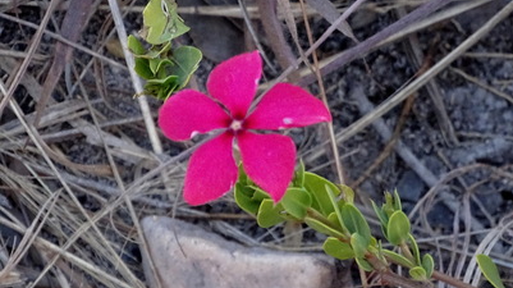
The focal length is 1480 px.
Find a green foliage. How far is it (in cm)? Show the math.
Pixel: (164, 67)
Endpoints: (134, 60), (195, 71)
Size in pixels = sqrt((195 - 134)^2 + (71 - 60)^2) = 62 px
Real size: about 1.5 cm
Distance from the camera = focal length * real size / size in pixels = 1480 * 1.5 / 62 = 35.8 cm
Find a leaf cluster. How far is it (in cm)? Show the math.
Pixel: (339, 223)
Endpoints: (237, 182), (431, 259)
Size in pixels = sqrt((431 - 237)^2 + (259 - 182)^2) = 209 px
Real size: about 4.9 cm
Distance from the camera = focal length * real size / size in pixels = 1480 * 4.9 / 209 = 34.7 cm
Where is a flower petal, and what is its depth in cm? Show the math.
Pixel: (287, 109)
Endpoints: (248, 115), (325, 106)
Size in pixels = sqrt((325 - 248)^2 + (115 - 106)^2) = 78 px
Real size: about 1.7 cm
Distance from the camera = focal length * real size / size in pixels = 1480 * 1.7 / 78 = 32.3 cm
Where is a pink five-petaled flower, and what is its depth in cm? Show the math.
Pixel: (239, 129)
Endpoints: (169, 138), (316, 97)
Size in pixels = sqrt((316 - 169)^2 + (138 - 97)^2) = 153 px
Real size: about 3.4 cm
Distance from the camera = focal length * real size / size in pixels = 1480 * 3.4 / 153 = 32.9 cm
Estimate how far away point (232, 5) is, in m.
0.469
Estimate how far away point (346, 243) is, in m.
0.347
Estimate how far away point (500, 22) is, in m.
0.498
